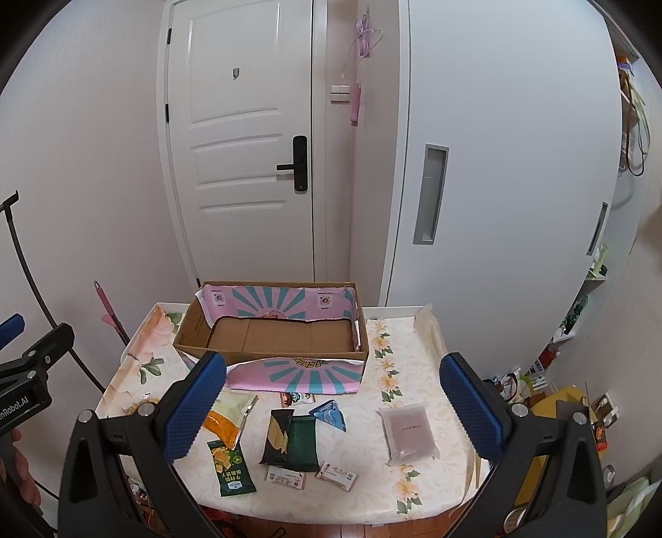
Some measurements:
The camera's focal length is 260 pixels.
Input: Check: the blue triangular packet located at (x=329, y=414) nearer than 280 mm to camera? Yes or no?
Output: no
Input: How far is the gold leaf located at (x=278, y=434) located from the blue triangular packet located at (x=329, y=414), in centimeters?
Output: Roughly 8.7 cm in a straight line.
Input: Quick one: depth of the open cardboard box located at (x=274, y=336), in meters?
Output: Around 0.494 m.
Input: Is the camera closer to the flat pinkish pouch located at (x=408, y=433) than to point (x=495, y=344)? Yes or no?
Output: yes
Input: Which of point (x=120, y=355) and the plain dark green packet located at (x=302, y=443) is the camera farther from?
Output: The farther one is point (x=120, y=355).
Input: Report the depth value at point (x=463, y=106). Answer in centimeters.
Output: Its depth is about 32.0 cm.
